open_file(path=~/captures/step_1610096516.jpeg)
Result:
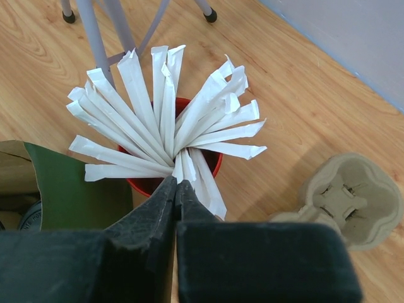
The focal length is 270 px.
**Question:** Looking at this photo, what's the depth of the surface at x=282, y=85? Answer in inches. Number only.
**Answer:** 17.6

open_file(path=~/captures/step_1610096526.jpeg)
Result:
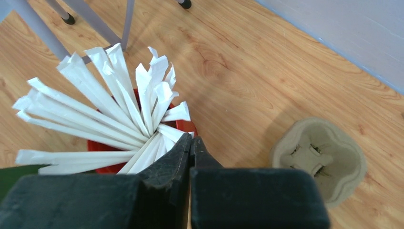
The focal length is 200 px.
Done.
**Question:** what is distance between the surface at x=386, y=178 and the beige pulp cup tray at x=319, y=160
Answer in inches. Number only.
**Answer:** 4.8

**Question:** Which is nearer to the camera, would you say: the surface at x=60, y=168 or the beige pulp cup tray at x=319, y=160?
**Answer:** surface at x=60, y=168

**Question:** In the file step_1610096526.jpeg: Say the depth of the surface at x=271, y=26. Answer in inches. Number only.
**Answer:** 15.0

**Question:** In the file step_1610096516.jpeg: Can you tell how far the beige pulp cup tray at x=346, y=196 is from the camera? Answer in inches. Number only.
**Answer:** 15.0

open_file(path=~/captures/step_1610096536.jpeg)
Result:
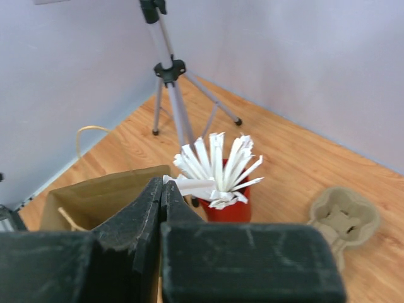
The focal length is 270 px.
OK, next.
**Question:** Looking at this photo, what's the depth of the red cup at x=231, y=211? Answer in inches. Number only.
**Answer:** 20.5

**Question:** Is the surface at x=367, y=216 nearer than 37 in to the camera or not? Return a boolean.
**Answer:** true

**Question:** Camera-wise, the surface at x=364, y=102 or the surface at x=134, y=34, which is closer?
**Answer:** surface at x=364, y=102

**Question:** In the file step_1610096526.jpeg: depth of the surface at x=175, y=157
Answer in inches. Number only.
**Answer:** 3.9

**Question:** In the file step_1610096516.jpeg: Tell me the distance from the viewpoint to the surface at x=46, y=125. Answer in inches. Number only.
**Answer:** 16.7

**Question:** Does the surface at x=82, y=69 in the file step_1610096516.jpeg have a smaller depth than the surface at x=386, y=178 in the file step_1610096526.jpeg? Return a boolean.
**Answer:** false

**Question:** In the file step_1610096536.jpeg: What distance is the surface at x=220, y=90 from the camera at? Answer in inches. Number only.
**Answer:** 34.7

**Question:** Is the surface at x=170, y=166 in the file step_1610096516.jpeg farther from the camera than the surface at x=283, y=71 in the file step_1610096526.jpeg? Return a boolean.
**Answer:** false

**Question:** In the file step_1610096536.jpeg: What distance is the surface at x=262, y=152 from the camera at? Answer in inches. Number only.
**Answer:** 28.8

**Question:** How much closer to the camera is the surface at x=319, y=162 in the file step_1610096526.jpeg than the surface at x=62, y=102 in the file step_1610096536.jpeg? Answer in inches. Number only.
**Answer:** 17.7

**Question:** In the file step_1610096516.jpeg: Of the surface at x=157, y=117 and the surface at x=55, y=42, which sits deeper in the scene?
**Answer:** surface at x=55, y=42

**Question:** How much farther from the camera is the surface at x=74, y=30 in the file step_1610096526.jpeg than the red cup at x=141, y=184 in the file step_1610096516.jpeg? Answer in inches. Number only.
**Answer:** 5.7

